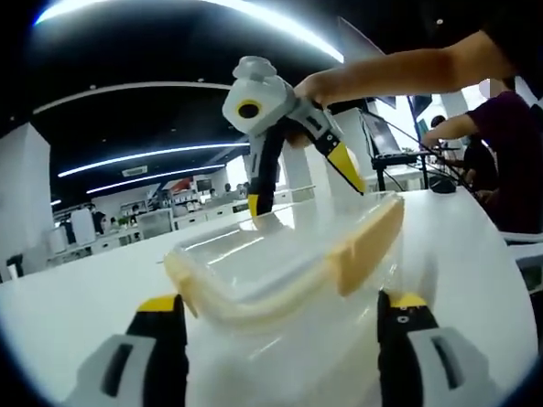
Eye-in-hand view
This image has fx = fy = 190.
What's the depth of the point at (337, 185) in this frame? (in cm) Around 499.0 centimetres.
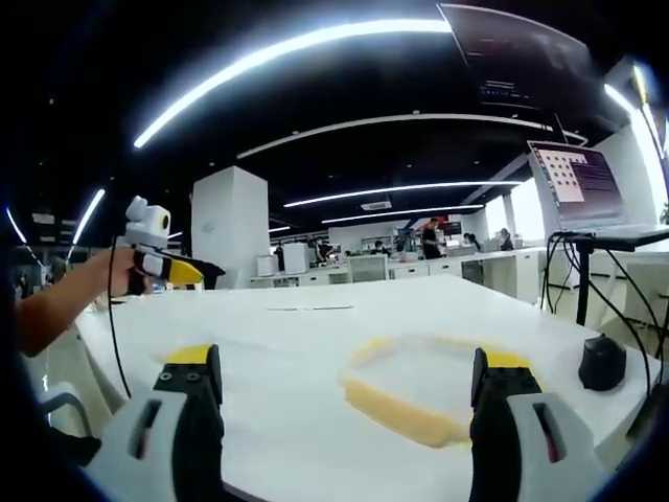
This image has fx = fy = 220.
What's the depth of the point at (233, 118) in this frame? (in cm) Around 211.3 centimetres.
